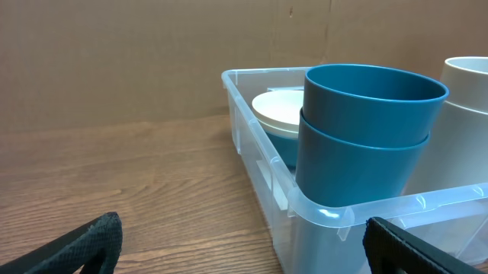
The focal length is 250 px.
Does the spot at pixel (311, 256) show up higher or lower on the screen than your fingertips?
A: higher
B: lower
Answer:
B
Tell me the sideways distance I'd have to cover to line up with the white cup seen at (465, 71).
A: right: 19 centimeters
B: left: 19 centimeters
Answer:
A
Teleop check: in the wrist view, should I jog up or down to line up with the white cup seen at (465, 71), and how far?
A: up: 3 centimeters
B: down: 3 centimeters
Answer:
A
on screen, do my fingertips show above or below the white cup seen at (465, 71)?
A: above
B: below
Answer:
B
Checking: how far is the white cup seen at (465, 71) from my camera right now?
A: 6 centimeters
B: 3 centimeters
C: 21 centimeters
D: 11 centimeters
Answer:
C
